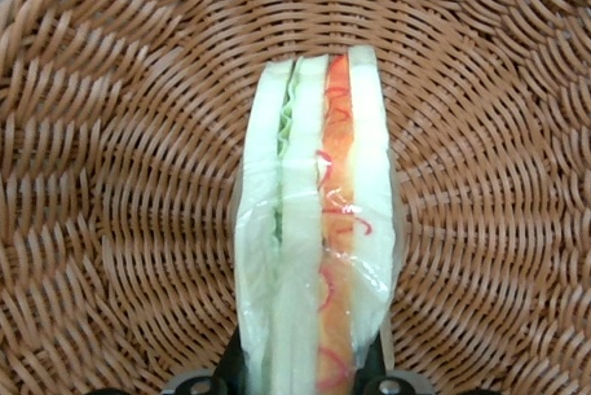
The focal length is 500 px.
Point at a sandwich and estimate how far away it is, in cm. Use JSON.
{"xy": [318, 258], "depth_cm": 14.0}
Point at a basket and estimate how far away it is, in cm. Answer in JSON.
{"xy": [551, 128], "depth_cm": 22.7}
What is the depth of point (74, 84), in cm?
20.9
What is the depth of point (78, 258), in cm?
23.0
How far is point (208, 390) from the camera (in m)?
0.12
